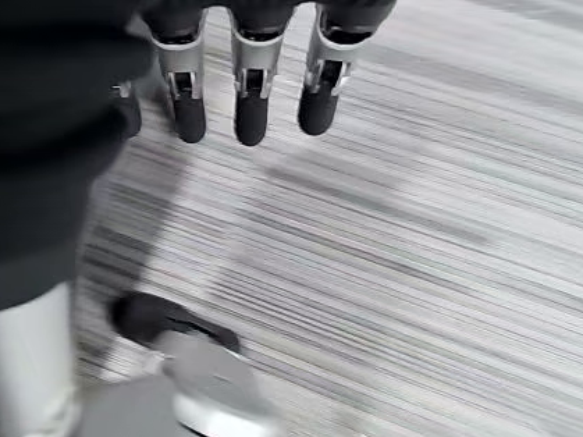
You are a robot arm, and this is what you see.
The camera sees the spot at pixel [280, 235] at a depth of 60.8 cm.
The distance between the lens and the spot at pixel [2, 142] is 5.7 cm.
Taking depth into account, the spot at pixel [334, 388] and the spot at pixel [42, 163] are 56.1 cm apart.
Between the spot at pixel [334, 388] and the spot at pixel [530, 86], the more distant from the lens is the spot at pixel [530, 86].
The distance from the camera to the spot at pixel [42, 163] is 6.3 cm.
The z-distance from the camera to the spot at pixel [86, 397] is 18.8 cm.
In camera coordinates, the spot at pixel [514, 305] has a depth of 59.8 cm.
